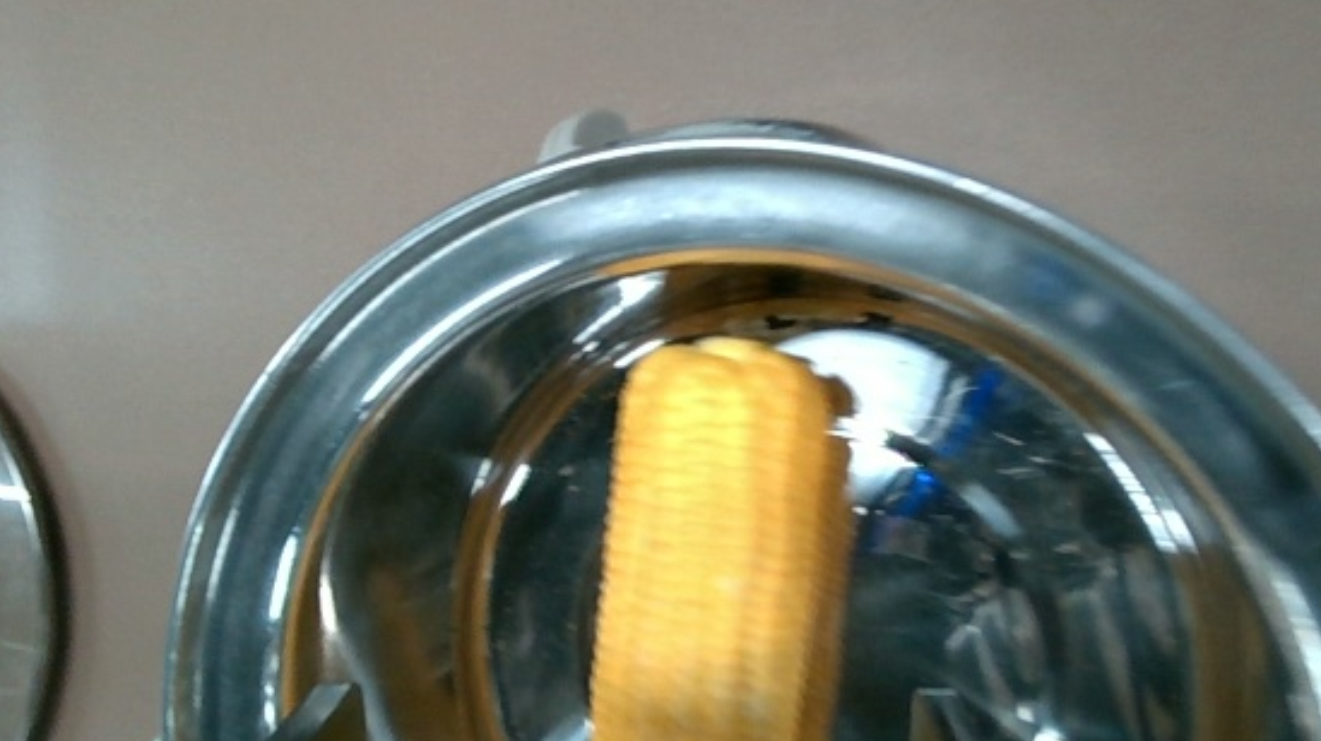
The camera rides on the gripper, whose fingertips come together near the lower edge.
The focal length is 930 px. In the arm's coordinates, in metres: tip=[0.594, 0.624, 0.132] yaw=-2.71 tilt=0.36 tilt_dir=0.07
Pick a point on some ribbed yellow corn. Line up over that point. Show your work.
Ribbed yellow corn: pixel (718, 612)
Where the gripper would land: (699, 667)
Offset right in the picture ≈ 0.003 m
Offset up in the picture ≈ 0.012 m
Picture right, in the arm's axes = (cos(yaw), sin(yaw)) = (cos(-2.71), sin(-2.71)) = (-0.908, -0.418)
Picture up, in the arm's axes = (-sin(yaw), cos(yaw)) = (0.418, -0.908)
Move = offset right · picture right + offset up · picture up = 0.003 · (-0.908, -0.418) + 0.012 · (0.418, -0.908) = (0.002, -0.012) m
Target = tip + move = (0.594, 0.624) + (0.002, -0.012) = (0.596, 0.612) m
Length of the move = √(0.002² + (-0.012)²) = 0.012 m
Lined up before the move (within 0.02 m)? 0.012 < 0.02, so yes
